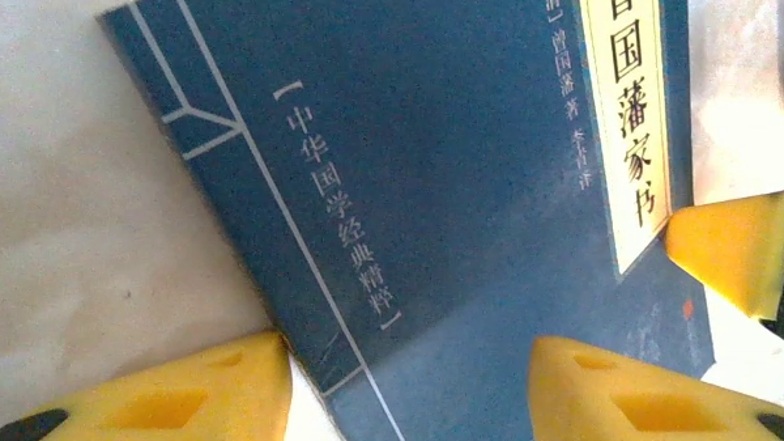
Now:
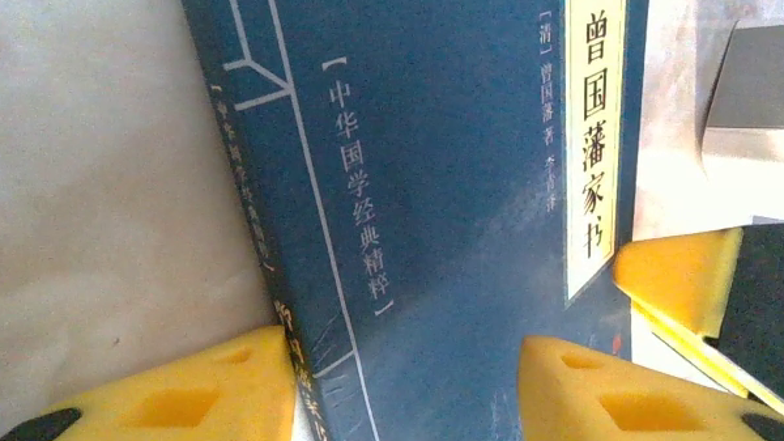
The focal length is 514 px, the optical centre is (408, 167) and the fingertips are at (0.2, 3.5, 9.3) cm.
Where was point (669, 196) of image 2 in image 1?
[745, 149]
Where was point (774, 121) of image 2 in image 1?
out of view
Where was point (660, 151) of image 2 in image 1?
[734, 99]
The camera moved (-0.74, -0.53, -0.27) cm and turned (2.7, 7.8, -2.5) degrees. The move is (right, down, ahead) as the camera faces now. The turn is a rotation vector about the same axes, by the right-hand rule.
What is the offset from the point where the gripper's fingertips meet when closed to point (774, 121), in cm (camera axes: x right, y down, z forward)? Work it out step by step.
Match in image 1: out of view, so can't triangulate
Depth by eye: about 23.5 cm
Right of the camera: about 16.9 cm
Down from the camera: about -2.2 cm
Offset = (right, down, depth) - fingertips = (16.9, -2.2, 23.5) - (0.2, 3.5, 9.3) = (16.7, -5.7, 14.2) cm
If I closed now, would that point be between the fingertips? no
